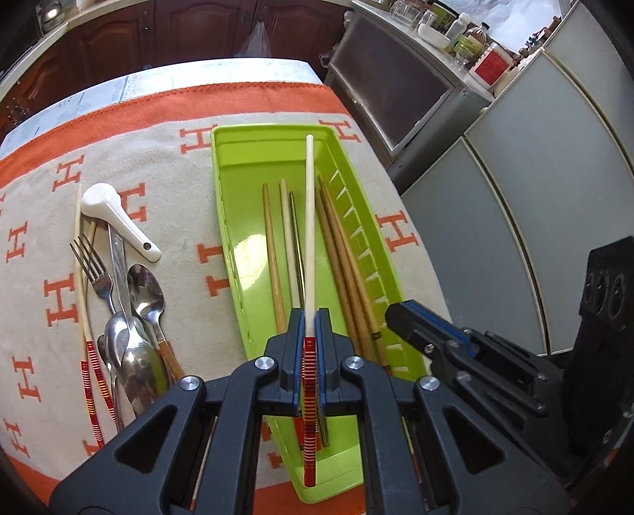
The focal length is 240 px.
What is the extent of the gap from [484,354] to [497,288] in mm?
460

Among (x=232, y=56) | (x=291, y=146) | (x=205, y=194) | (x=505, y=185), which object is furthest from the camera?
(x=232, y=56)

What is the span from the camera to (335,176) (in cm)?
22.7

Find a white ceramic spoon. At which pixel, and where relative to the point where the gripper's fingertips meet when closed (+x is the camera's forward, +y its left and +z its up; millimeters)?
(115,214), offset (27, 166, 64)

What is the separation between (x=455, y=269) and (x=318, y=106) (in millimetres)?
511

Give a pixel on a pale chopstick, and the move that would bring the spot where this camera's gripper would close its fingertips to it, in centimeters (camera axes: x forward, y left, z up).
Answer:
(309, 218), offset (2.1, 0.0, 5.4)

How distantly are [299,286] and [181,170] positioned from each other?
6.31 inches

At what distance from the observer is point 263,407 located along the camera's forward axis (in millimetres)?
63

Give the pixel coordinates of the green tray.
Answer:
(222,190)

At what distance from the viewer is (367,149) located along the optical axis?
294 mm

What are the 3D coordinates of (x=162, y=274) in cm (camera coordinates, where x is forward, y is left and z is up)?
(17.0, 11.9, -2.0)

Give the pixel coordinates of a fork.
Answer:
[93,266]

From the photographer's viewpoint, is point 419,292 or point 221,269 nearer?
point 221,269

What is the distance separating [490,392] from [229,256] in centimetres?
15.4

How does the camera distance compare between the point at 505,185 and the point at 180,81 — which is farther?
the point at 505,185

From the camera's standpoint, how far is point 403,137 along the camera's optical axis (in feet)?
2.007

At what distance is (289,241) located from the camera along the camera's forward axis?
8.05 inches

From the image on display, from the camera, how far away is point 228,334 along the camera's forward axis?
169 mm

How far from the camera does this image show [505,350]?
103 millimetres

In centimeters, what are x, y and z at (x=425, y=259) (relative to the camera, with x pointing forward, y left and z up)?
(25.3, -12.9, -1.2)

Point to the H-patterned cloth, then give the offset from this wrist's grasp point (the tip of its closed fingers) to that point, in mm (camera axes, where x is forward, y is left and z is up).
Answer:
(167, 166), offset (74, 144, 117)

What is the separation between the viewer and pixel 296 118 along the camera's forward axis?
28.1cm
